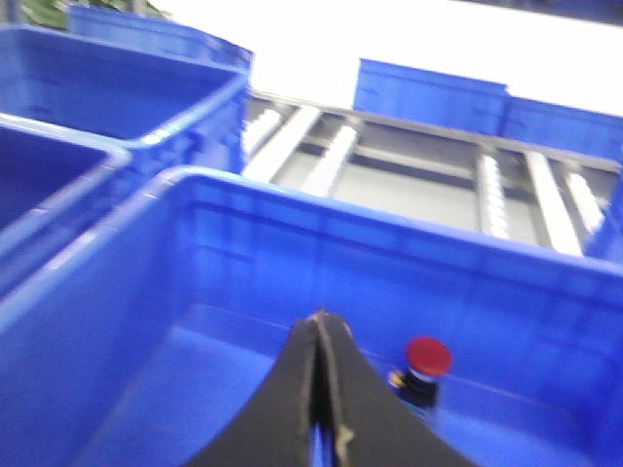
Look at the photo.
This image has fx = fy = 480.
Query: Does the red button have a width larger than 2cm?
Result: yes
Query: Which is farther from the spot the photo was taken from, the red button or the deep blue ribbed plastic crate seen at <424, 96>?
Result: I think the deep blue ribbed plastic crate.
Query: Based on this photo, what's the distance between the red button seen at <429, 357> and the deep blue ribbed plastic crate seen at <424, 96>?
Result: 88.1cm or so.
